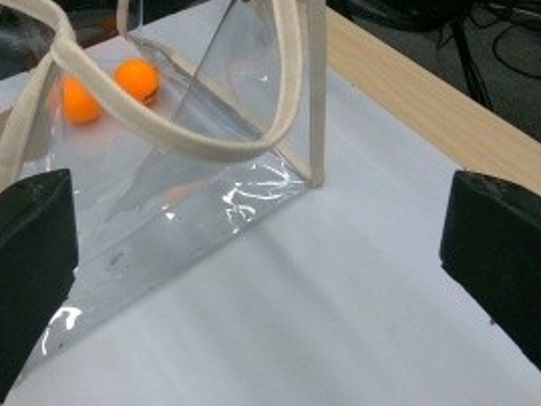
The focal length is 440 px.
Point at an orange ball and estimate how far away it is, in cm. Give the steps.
Position in the image: (135, 75)
Edge pixels: (124, 62), (155, 94)
Size in the image = sqrt((155 - 124)^2 + (94 - 62)^2) = 45 px
Physical size: about 4.2 cm
Depth = focal length * physical size / size in the image = 440 * 4.2 / 45 = 41.1 cm
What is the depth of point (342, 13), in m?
1.47
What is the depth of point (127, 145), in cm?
36.9
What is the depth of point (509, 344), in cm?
25.9
